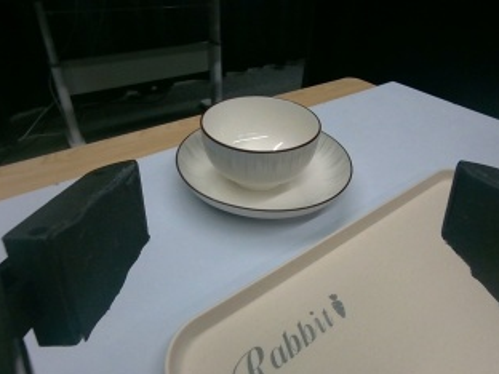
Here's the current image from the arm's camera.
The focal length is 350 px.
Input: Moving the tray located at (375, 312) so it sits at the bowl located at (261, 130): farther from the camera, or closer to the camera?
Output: farther
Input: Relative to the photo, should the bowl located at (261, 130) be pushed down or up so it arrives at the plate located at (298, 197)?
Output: down
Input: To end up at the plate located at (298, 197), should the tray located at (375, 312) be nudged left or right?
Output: left
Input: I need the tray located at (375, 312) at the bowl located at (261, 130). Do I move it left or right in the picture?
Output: left
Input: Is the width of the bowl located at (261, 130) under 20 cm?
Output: yes
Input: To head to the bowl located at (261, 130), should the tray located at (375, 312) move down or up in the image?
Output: up
